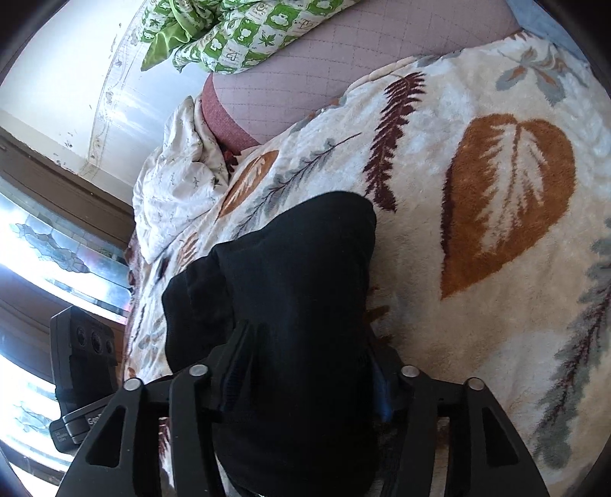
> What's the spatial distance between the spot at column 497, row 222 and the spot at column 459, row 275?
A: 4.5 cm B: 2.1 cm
A
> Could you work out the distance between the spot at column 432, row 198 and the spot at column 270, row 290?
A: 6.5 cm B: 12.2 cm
B
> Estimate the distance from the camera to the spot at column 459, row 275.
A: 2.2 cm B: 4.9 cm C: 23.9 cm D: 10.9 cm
D
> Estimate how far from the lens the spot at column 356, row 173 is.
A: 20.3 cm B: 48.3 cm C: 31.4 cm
A
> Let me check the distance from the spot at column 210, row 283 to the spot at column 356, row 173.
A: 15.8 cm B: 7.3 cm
A
